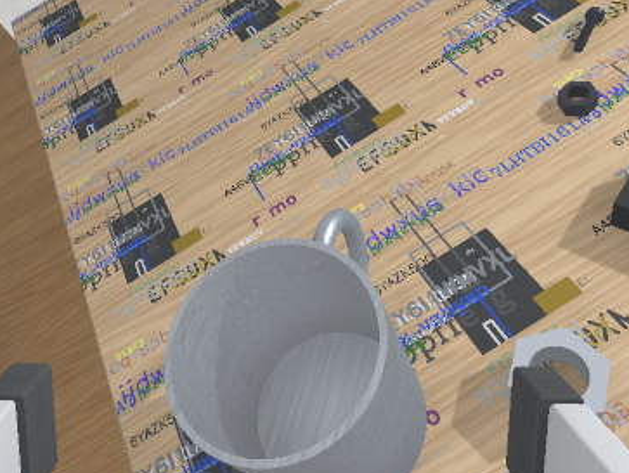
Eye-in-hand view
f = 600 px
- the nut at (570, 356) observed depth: 28.7 cm
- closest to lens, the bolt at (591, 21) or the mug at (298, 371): the mug
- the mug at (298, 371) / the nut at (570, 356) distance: 13.4 cm
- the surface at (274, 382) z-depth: 33.0 cm
